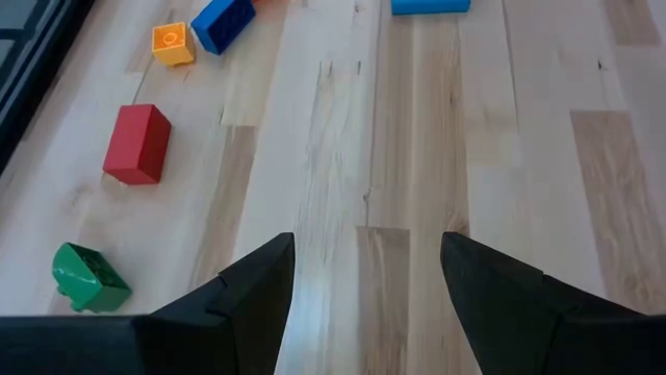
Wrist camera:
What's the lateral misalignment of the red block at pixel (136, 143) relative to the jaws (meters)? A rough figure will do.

0.17 meters left, roughly.

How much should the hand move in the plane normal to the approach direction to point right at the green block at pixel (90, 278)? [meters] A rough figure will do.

It's 0.17 meters left and 0.08 meters down.

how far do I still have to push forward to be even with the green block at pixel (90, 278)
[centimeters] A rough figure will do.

9 centimeters ahead.

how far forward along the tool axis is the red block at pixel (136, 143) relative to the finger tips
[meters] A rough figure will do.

It's 0.16 meters.

